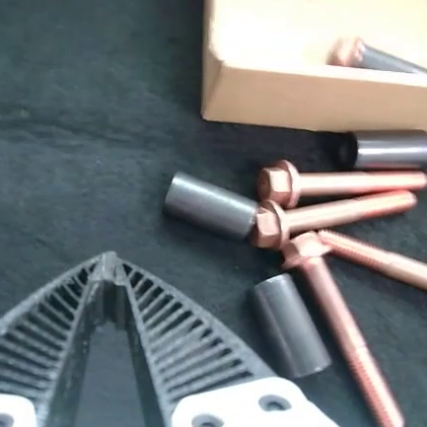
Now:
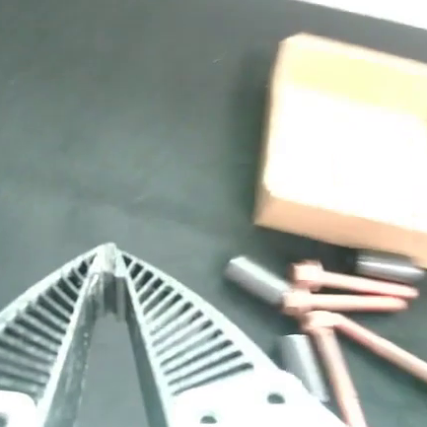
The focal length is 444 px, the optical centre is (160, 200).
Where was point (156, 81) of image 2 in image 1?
out of view
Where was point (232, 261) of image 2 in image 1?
[175, 183]
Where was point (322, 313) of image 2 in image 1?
[311, 236]
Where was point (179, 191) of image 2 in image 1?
[84, 91]
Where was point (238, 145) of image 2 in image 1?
[161, 8]
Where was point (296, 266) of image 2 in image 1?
[270, 173]
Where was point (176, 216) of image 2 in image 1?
[83, 129]
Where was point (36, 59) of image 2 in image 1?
out of view
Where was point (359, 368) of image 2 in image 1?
[366, 299]
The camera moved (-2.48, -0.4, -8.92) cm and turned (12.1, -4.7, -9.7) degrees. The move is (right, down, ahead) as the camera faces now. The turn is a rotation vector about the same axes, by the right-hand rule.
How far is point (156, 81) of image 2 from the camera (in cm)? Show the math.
Same point in image 1: out of view, so can't triangulate
Depth: about 35.3 cm
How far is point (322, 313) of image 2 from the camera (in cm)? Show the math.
Same point in image 1: (311, 236)
Lens distortion: small
Without the rotation = (311, 236) rotated by (-12.1, 4.7, 9.7) degrees = (344, 367)
Parallax in y = 367 - 313 = 54 px
Pixels from centre = 367 - 200 = 167 px
Depth = (focal length * move down - pixels from centre * move ahead) / parallax = (444 * (-0.4) - 167 * (-8.92)) / 54 = (-177.6 - (-1489.64)) / 54 = 1312.04 / 54 = 24.3 cm
